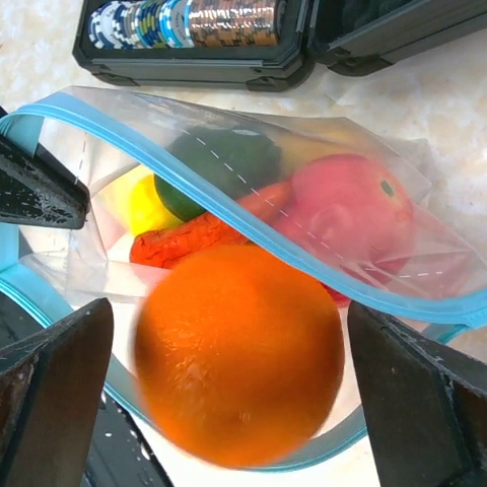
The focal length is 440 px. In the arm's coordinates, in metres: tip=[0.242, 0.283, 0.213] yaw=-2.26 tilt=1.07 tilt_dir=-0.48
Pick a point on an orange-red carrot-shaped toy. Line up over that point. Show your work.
Orange-red carrot-shaped toy: pixel (160, 246)
Where the gripper would land: (231, 306)
Error right in the image ≈ -0.073 m
Error up in the image ≈ 0.037 m
Image right, in the arm's axes = (cos(yaw), sin(yaw)) = (cos(-2.26), sin(-2.26)) = (-0.636, -0.772)
Image up, in the arm's axes = (-sin(yaw), cos(yaw)) = (0.772, -0.636)
Move = error right × image right + error up × image up = -0.073 × (-0.636, -0.772) + 0.037 × (0.772, -0.636) = (0.075, 0.033) m
Goal = tip + move = (0.242, 0.283) + (0.075, 0.033) = (0.317, 0.316) m
Length of the move = √(0.075² + 0.033²) = 0.082 m
Lined up before moving (within 0.02 m)? 0.082 ≥ 0.02, so no
